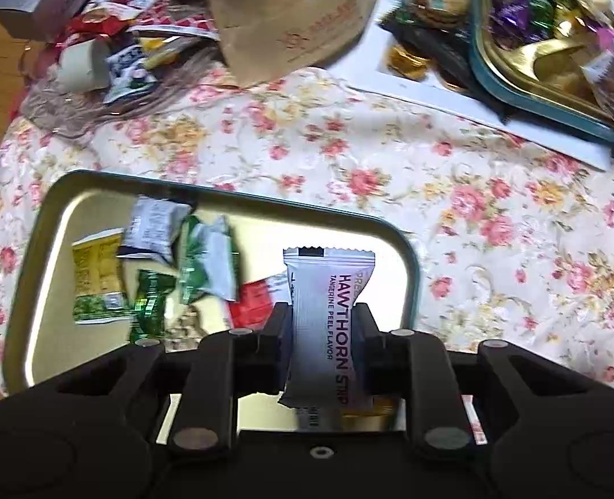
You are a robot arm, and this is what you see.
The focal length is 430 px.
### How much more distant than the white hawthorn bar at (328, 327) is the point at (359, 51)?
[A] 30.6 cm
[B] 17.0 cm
B

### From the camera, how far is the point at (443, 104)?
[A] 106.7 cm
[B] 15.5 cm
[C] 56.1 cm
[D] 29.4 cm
D

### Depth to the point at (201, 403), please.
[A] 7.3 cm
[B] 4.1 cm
A

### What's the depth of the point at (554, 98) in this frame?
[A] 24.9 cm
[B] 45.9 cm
A

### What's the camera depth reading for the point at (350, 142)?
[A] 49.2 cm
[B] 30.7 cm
B

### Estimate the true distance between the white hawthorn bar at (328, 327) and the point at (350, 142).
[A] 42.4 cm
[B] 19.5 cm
B

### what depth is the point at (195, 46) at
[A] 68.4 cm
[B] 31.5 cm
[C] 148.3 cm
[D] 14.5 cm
B

